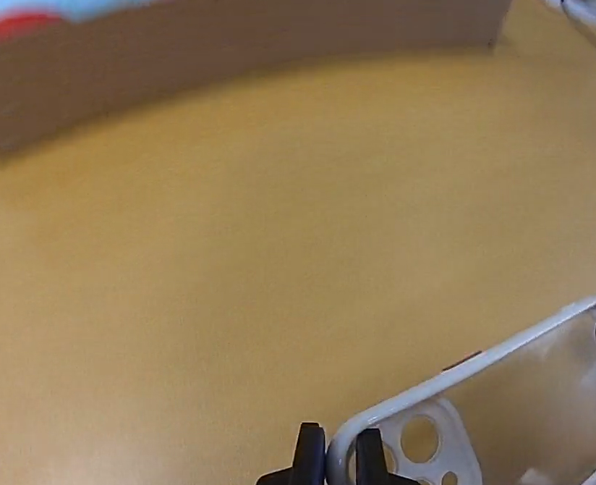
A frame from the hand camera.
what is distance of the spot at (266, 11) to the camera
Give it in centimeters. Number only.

27

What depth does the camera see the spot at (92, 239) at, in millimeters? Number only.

207

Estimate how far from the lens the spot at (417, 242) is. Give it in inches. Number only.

9

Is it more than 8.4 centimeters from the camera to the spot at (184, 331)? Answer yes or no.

Yes

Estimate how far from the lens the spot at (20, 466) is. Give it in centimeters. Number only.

14

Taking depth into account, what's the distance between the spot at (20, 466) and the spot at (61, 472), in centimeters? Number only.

2

